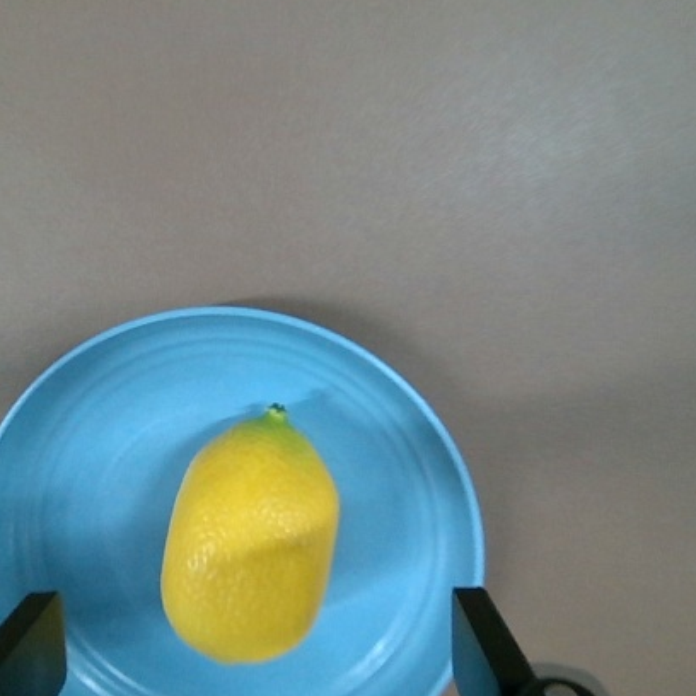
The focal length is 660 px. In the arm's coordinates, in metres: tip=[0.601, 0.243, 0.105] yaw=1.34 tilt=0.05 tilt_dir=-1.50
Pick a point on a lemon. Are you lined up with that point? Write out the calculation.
Lemon: pixel (248, 560)
Going straight down, the gripper lands at: (274, 524)
Gap right in the picture ≈ -0.008 m
Gap up in the picture ≈ -0.011 m
Picture right, in the arm's axes = (cos(yaw), sin(yaw)) = (cos(1.34), sin(1.34)) = (0.229, 0.973)
Picture up, in the arm's axes = (-sin(yaw), cos(yaw)) = (-0.973, 0.229)
Move = gap right * picture right + gap up * picture up = -0.008 * (0.229, 0.973) + (-0.011) * (-0.973, 0.229) = (0.009, -0.010) m
New position = tip + move = (0.601, 0.243) + (0.009, -0.010) = (0.610, 0.233) m
Length of the move = sqrt(0.009^2 + (-0.010)^2) = 0.013 m
Lined up (within 0.02 m)? 0.013 < 0.02, so yes
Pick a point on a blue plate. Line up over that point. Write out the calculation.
Blue plate: pixel (87, 458)
Going straight down, the gripper lands at: (274, 524)
Gap right in the picture ≈ -0.078 m
Gap up in the picture ≈ 0.007 m
Picture right, in the arm's axes = (cos(yaw), sin(yaw)) = (cos(1.34), sin(1.34)) = (0.229, 0.973)
Picture up, in the arm's axes = (-sin(yaw), cos(yaw)) = (-0.973, 0.229)
Move = gap right * picture right + gap up * picture up = -0.078 * (0.229, 0.973) + 0.007 * (-0.973, 0.229) = (-0.025, -0.074) m
New position = tip + move = (0.601, 0.243) + (-0.025, -0.074) = (0.576, 0.169) m
Length of the move = sqrt((-0.025)^2 + (-0.074)^2) = 0.078 m
Lined up before the move (within 0.02 m)? 0.078 >= 0.02, so no
